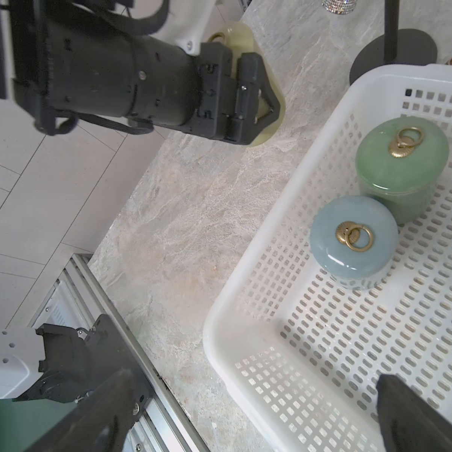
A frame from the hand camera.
Query: If the photo were mistakenly rotated 180 degrees and then flipped left-to-right, which side of centre would the blue canister at pixel (353, 232) be on, right or left?
Result: Right.
Query: Pushing the blue canister at pixel (353, 232) leftward: does that bring it nearer the image centre?
Result: Yes.
